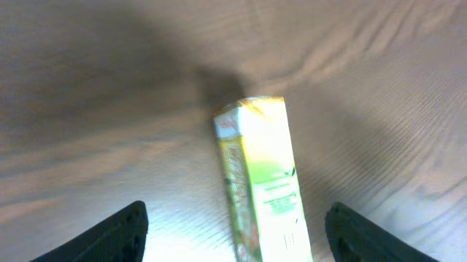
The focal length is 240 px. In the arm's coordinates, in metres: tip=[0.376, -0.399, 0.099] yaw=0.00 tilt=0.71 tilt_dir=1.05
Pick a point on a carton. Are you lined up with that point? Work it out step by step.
Carton: pixel (250, 122)
Where the gripper would land if it went straight down: (182, 190)
Gap right in the image ≈ 0.032 m
Gap up in the image ≈ 0.049 m
Image right, in the arm's axes = (cos(yaw), sin(yaw)) = (cos(0.00), sin(0.00)) = (1.000, 0.000)
Image up, in the arm's axes = (-sin(yaw), cos(yaw)) = (0.000, 1.000)
Move = gap right · image right + gap up · image up = 0.032 · (1.000, 0.000) + 0.049 · (0.000, 1.000) = (0.032, 0.049) m
Target = tip + move = (0.376, -0.399) + (0.032, 0.049) = (0.408, -0.350) m
Length of the move = √(0.032² + 0.049²) = 0.059 m
Lined up (within 0.02 m)? 0.059 ≥ 0.02, so no
